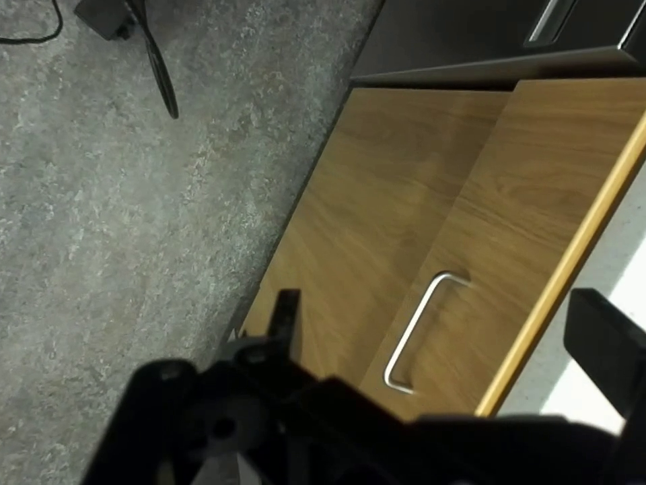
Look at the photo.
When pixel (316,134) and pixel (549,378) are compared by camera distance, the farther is pixel (316,134).
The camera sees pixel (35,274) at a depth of 39.7in.
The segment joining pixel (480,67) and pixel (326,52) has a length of 24.0in.
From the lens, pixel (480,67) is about 19.1in away.
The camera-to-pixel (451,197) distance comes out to 19.9in.
